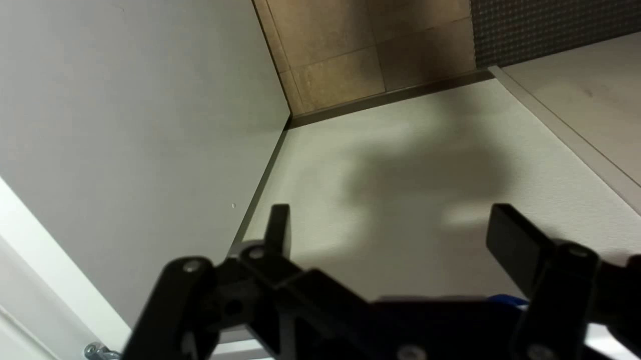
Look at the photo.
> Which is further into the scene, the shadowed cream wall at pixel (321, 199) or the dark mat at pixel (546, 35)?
The dark mat.
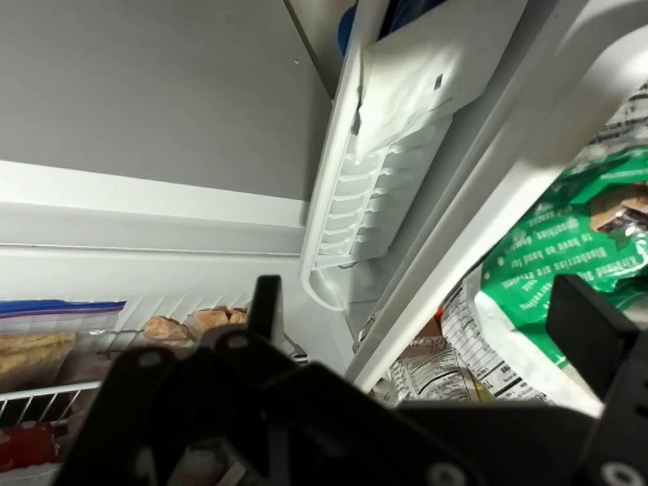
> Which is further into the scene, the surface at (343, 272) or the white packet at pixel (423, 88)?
The surface at (343, 272).
